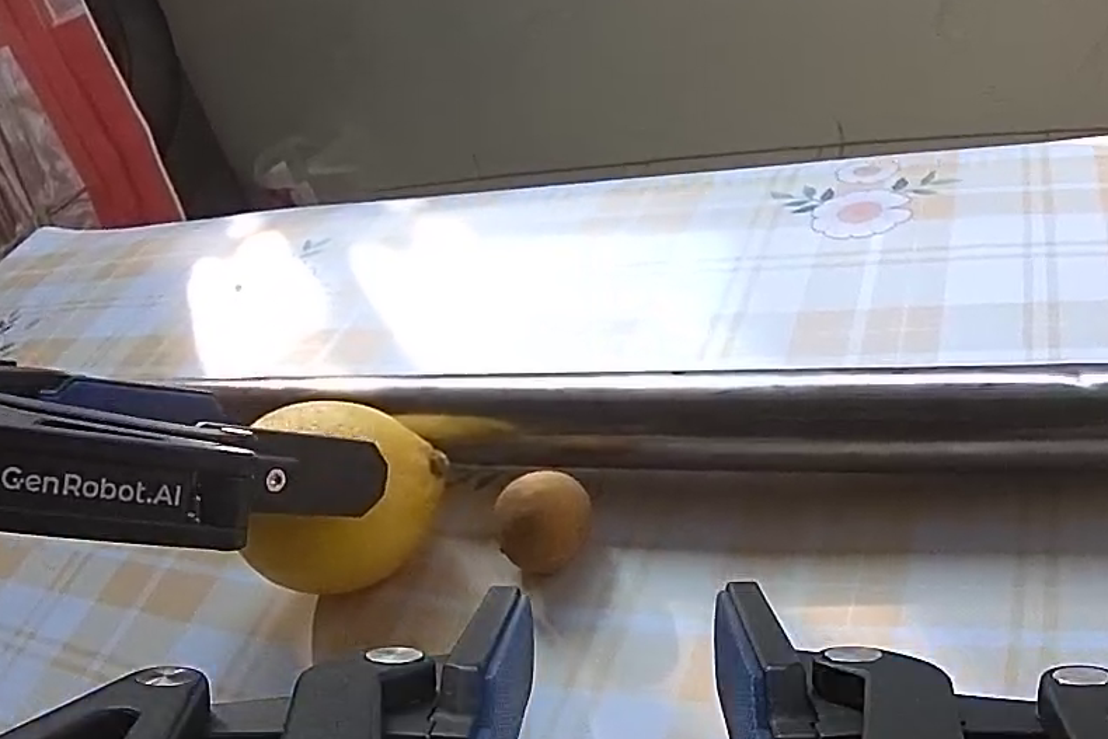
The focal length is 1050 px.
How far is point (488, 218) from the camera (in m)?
0.473
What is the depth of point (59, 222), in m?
0.981
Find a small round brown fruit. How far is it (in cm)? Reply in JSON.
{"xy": [546, 506], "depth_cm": 27.5}
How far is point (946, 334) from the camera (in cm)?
31.8
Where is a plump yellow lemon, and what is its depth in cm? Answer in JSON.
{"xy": [328, 557], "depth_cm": 27.0}
